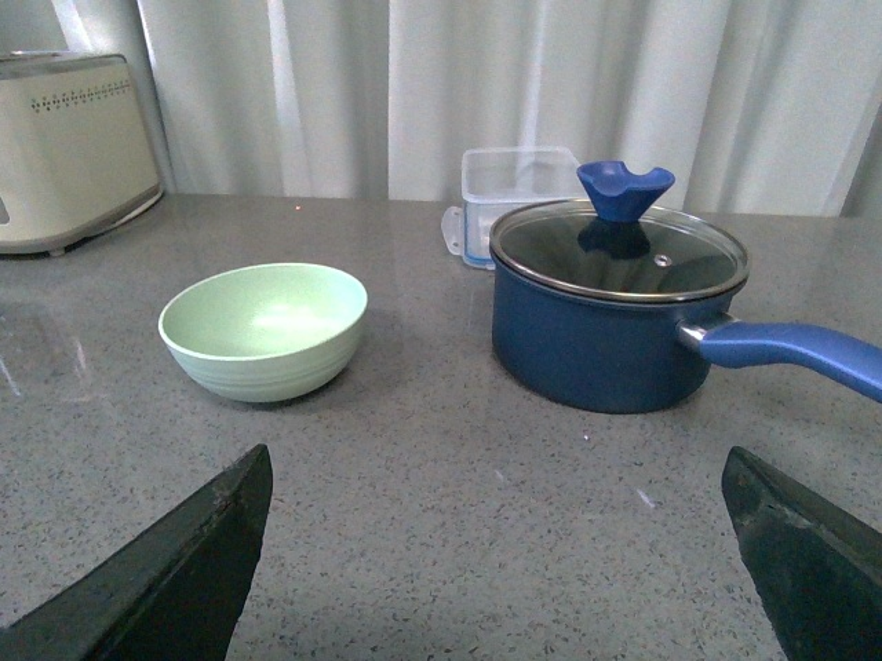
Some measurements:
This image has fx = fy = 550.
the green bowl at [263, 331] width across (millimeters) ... 123
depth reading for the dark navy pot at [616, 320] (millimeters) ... 311
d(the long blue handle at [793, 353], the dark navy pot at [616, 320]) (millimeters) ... 87
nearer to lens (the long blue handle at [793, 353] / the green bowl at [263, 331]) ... long blue handle
